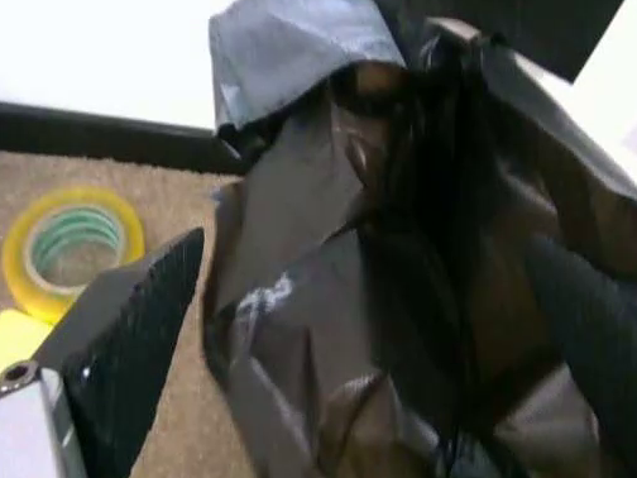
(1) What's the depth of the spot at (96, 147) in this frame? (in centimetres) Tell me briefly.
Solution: 50.0 cm, roughly.
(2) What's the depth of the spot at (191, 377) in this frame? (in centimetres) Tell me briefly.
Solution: 41.3 cm, roughly.
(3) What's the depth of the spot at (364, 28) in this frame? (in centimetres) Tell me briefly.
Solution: 20.8 cm, roughly.
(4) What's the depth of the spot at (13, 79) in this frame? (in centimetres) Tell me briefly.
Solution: 44.2 cm, roughly.
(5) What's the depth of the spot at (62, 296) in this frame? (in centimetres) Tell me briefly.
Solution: 37.5 cm, roughly.
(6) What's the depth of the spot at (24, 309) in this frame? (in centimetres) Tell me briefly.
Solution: 37.3 cm, roughly.
